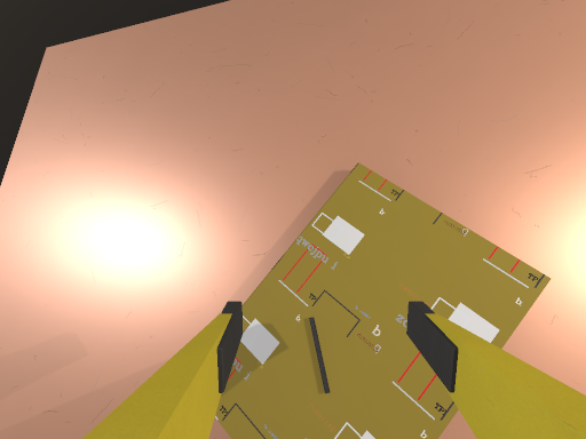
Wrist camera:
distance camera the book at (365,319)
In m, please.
~0.193 metres.
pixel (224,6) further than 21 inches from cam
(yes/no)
No.
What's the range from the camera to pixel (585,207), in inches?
~7.7 inches.
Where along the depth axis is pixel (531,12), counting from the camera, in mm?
~246 millimetres.
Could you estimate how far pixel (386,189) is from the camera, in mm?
~216 millimetres.
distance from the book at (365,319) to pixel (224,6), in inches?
~15.4 inches.
